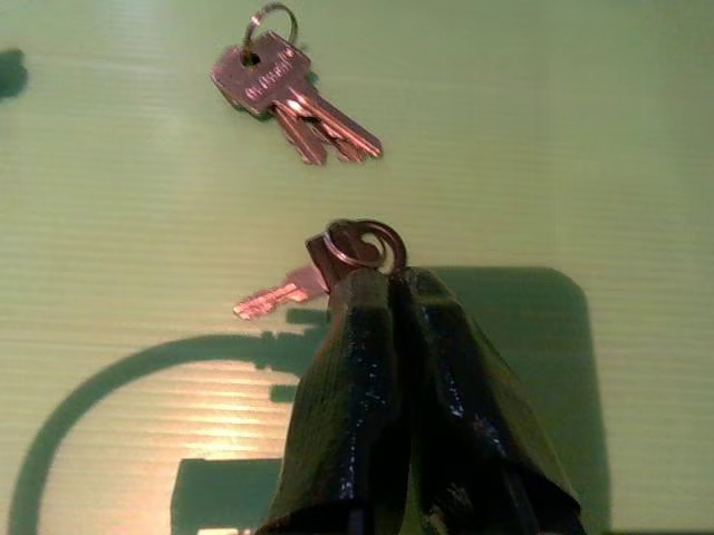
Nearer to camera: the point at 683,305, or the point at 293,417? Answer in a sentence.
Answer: The point at 293,417 sits closer.
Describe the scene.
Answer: A dark two-fingered gripper reaches over a pale green, ridged surface, with its tips at a key on a ring. Another bunch of metal keys on a ring lies farther away. Dark green shadows fall across the surface around the gripper.
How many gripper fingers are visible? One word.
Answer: Two
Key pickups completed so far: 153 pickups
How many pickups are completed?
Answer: So far, 153 pickups have been completed.
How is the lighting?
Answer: Warm, with glare and dark shadows
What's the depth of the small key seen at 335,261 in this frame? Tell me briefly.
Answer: Around 11.3 centimeters.
